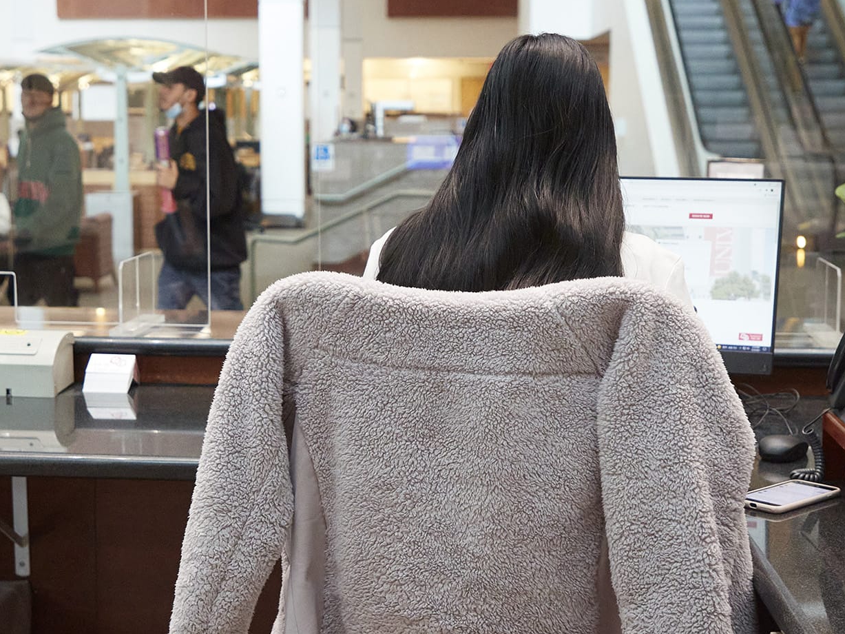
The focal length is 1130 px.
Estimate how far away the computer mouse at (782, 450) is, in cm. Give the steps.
Edges: (757, 446), (808, 446)
Actual span ≈ 8.9 cm
Apparent span = 808 - 757 = 51 px
Distance from the camera = focal length · actual span / apparent span = 1130 · 8.9 / 51 = 197.2 cm
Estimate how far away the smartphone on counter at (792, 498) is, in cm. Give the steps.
Edges: (748, 507), (827, 484)
Actual span ≈ 12.7 cm
Apparent span = √((827 - 748)² + (507 - 484)²) = 82 px
Distance from the camera = focal length · actual span / apparent span = 1130 · 12.7 / 82 = 175.0 cm
